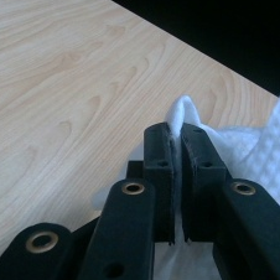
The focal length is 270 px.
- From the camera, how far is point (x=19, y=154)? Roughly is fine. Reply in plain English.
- Point (x=19, y=154) sits about 208 mm away.
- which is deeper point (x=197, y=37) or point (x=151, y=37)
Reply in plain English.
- Point (x=197, y=37) lies farther out.
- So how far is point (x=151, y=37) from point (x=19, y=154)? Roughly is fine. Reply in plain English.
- ~280 mm
